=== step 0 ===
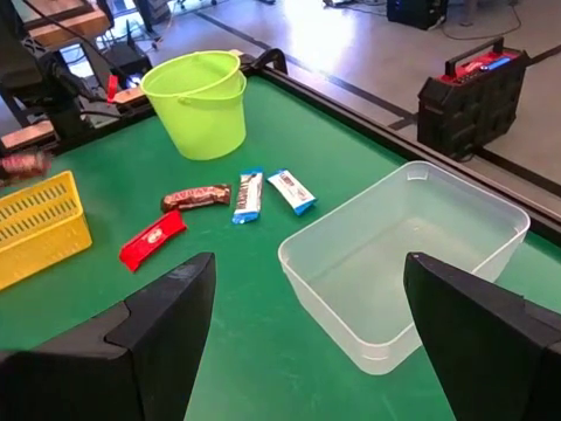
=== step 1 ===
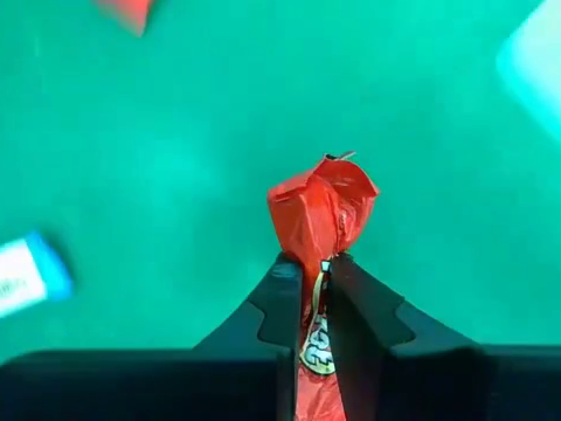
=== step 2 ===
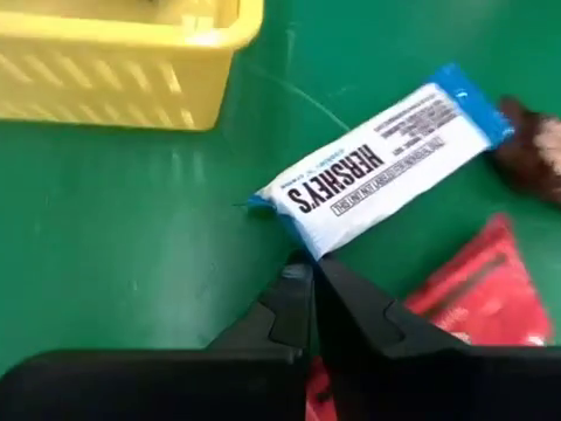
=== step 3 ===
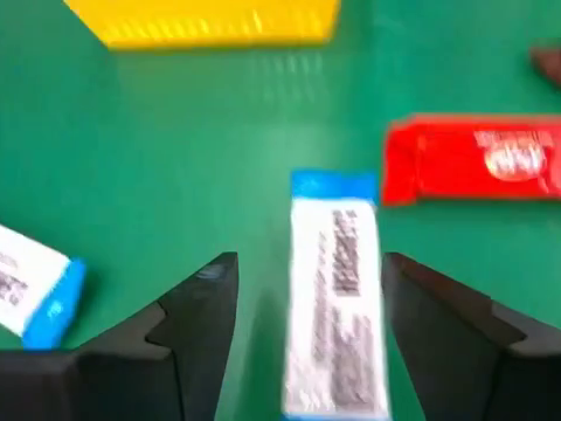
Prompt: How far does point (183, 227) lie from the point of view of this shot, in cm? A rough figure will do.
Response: 15 centimetres

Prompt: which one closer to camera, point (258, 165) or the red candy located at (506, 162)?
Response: the red candy located at (506, 162)

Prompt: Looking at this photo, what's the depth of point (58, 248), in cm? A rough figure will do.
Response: 15 centimetres

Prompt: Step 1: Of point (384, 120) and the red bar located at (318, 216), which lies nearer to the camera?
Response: the red bar located at (318, 216)

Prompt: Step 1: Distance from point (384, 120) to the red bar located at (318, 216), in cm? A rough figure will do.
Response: 14 centimetres

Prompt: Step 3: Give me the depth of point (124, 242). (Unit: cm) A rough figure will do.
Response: 15 centimetres

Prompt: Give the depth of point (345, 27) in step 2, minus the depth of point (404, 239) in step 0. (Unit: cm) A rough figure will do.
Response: -21 centimetres

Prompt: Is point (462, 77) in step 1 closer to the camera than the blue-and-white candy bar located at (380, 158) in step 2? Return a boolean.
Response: false

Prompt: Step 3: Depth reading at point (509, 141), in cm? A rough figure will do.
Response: 14 centimetres

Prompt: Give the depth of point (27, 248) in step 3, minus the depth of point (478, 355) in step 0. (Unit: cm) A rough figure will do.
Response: 7 centimetres

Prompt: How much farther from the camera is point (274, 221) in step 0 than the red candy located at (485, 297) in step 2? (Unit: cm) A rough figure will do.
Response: 30 centimetres

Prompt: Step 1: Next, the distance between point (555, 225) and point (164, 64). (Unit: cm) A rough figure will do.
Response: 25 centimetres

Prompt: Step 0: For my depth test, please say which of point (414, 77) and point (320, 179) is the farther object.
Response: point (414, 77)

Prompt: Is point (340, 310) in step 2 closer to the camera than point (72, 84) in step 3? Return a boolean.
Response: true

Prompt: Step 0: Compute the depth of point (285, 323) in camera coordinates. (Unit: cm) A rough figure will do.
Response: 33 centimetres

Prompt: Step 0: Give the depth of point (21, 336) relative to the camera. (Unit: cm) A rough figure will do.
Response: 35 centimetres

